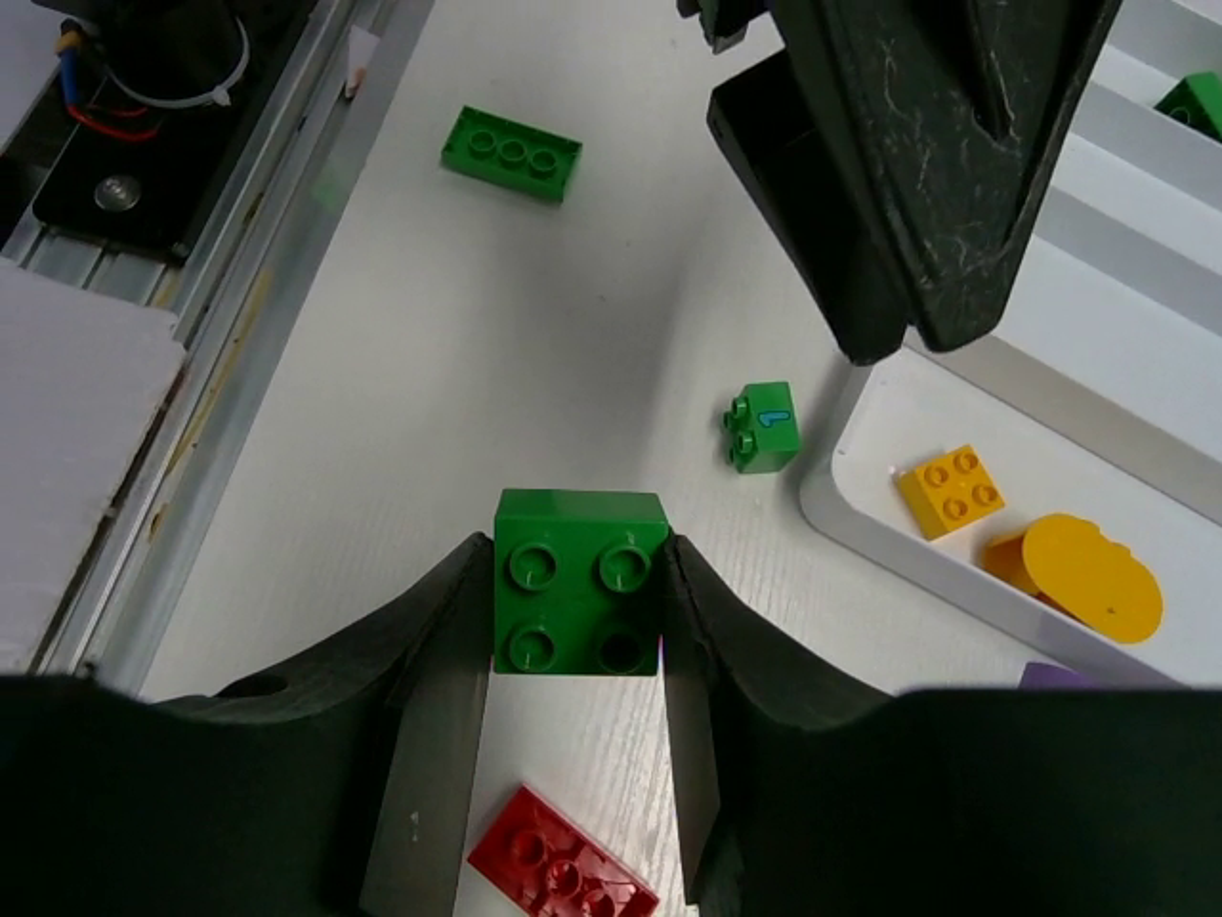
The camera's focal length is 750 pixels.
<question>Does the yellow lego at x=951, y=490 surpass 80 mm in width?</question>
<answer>no</answer>
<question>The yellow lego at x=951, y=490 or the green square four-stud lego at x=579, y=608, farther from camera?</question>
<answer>yellow lego</answer>
